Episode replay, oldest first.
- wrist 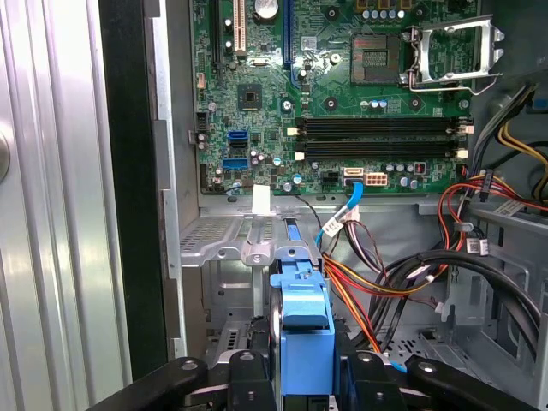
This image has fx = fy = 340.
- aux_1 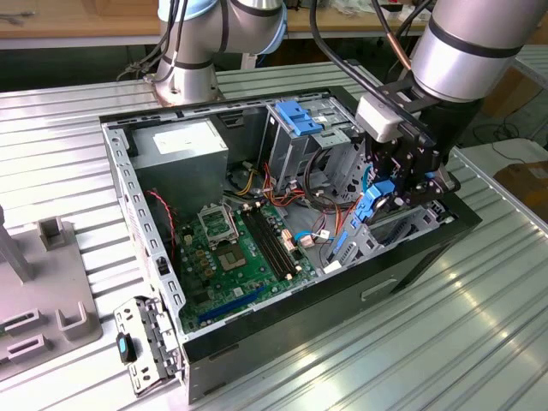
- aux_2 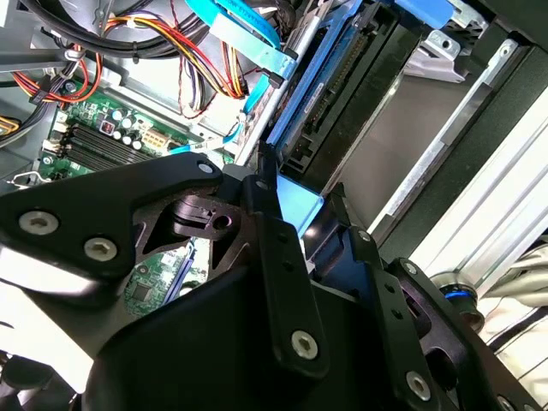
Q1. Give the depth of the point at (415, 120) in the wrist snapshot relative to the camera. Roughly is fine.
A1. 295 mm or so.

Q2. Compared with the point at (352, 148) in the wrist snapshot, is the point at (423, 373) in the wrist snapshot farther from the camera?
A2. no

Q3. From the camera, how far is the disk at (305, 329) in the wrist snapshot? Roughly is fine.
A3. Estimated at 134 mm.

